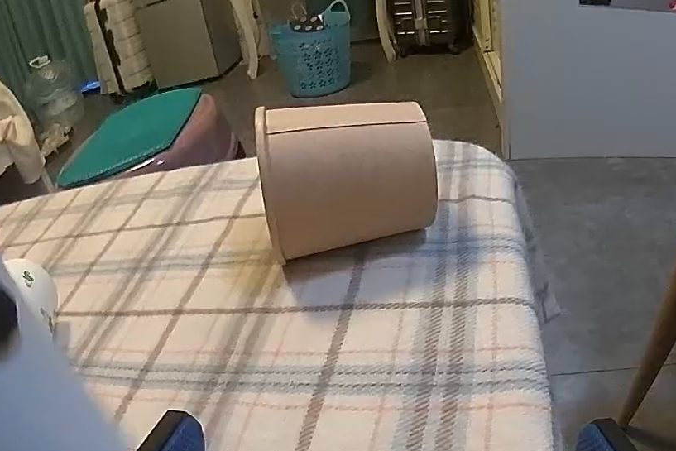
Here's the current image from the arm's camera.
Width-wise, the tan cup at column 352, row 171 comes in at 8.7 cm.
Given the green cushion at column 146, row 127 and the tan cup at column 352, row 171, the farther one from the lens is the green cushion.
